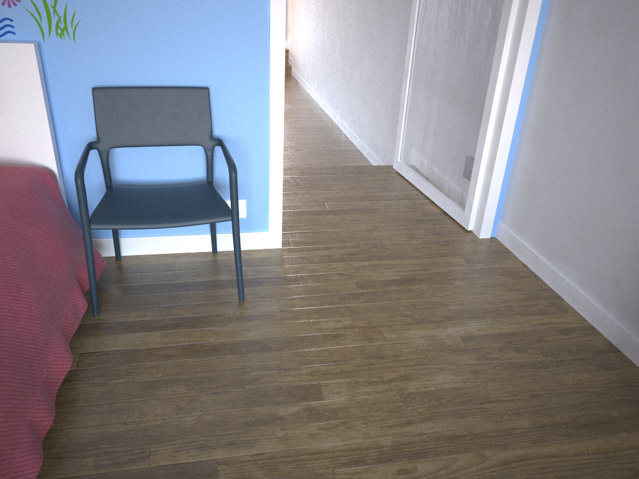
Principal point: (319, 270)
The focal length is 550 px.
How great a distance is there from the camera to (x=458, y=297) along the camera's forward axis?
2085 mm

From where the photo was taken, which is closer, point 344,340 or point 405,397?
point 405,397

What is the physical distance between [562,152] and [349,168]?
1486 millimetres

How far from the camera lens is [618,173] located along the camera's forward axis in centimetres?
181

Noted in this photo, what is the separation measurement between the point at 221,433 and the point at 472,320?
978 mm

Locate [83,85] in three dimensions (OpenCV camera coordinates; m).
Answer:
(-0.82, -0.64, 1.92)

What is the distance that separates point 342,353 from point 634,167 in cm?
109

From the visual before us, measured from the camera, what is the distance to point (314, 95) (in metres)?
6.35

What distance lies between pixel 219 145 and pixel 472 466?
1363mm

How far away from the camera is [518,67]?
220 centimetres

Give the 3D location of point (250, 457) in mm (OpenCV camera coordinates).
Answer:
(-170, 462, 1361)

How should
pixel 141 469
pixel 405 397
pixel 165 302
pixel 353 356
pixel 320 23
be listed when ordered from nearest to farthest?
pixel 141 469 → pixel 405 397 → pixel 353 356 → pixel 165 302 → pixel 320 23

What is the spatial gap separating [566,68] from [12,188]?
6.36ft

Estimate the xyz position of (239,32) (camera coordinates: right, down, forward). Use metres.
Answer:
(-0.28, -0.83, 1.94)

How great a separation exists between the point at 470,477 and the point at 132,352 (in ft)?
3.40

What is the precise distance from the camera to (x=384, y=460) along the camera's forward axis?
1.37 m

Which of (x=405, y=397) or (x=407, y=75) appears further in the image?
(x=407, y=75)

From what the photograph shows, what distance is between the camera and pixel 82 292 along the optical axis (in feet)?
6.00

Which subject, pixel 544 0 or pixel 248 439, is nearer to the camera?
pixel 248 439

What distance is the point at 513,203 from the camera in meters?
2.43

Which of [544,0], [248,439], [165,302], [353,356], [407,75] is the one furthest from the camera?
[407,75]

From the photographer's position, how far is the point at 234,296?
2009mm

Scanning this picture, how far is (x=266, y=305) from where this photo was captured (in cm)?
197
